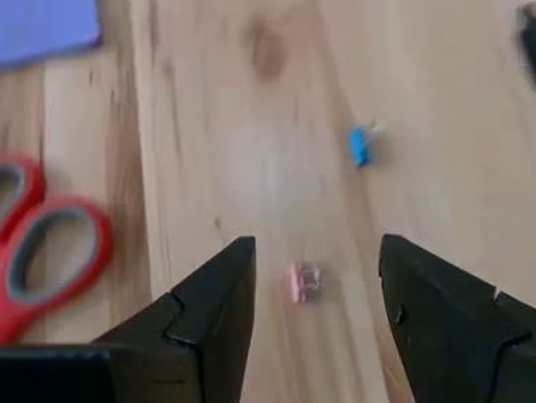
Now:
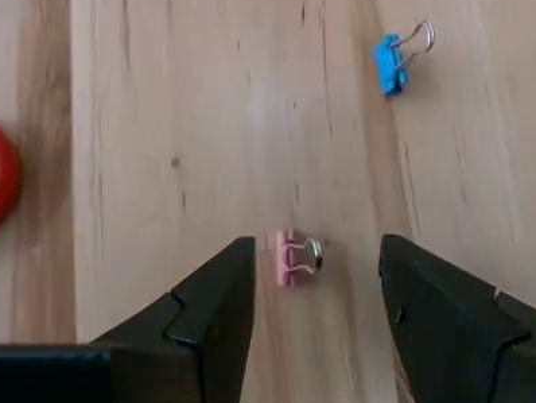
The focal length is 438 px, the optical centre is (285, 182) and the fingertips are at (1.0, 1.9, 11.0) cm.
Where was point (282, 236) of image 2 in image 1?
[294, 267]
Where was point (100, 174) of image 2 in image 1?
[166, 235]
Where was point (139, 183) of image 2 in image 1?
[193, 240]
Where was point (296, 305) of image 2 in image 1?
[308, 316]
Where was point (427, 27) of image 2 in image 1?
[383, 119]
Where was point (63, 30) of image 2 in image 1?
[135, 139]
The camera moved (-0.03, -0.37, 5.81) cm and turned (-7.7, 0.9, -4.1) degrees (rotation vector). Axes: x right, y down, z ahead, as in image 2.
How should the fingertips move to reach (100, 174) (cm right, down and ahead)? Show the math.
In image 1: (166, 235)
Lens distortion: small
With the camera's turn undone = (166, 235) rotated by (7.7, -0.9, 4.1) degrees = (158, 167)
Disparity in x = 158 − 100 = 58 px
Pixels from centre = 158 − 285 = -127 px
Depth = (focal length × move right − pixels from centre × move ahead) ÷ disparity = (438 × (-0.03) − (-127) × 5.81) ÷ 58 = (-13.14 − (-737.87)) ÷ 58 = 724.73 ÷ 58 = 12.5 cm
Right of the camera = (x − centre x) × depth ÷ focal length = (100 − 285) × 12.5 ÷ 438 = -5.3 cm
Down from the camera = (y − centre y) × depth ÷ focal length = (174 − 182) × 12.5 ÷ 438 = -0.2 cm
From the fingertips = (right, down, depth) − fingertips = (-5.3, -0.2, 12.5) − (1.0, 1.9, 11.0) = (-6.3, -2.1, 1.5) cm
Between the fingers? no
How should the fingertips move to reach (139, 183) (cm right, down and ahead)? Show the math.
In image 1: (193, 240)
Lens distortion: small
With the camera's turn undone = (193, 240) rotated by (7.7, -0.9, 4.1) degrees = (185, 174)
Disparity in x = 185 − 139 = 46 px
Pixels from centre = 185 − 285 = -100 px
Depth = (focal length × move right − pixels from centre × move ahead) ÷ disparity = (438 × (-0.03) − (-100) × 5.81) ÷ 46 = (-13.14 − (-581)) ÷ 46 = 567.86 ÷ 46 = 12.3 cm
Right of the camera = (x − centre x) × depth ÷ focal length = (139 − 285) × 12.3 ÷ 438 = -4.1 cm
Down from the camera = (y − centre y) × depth ÷ focal length = (183 − 182) × 12.3 ÷ 438 = 0.0 cm
From the fingertips = (right, down, depth) − fingertips = (-4.1, 0.0, 12.3) − (1.0, 1.9, 11.0) = (-5.1, -1.9, 1.3) cm
Between the fingers? no
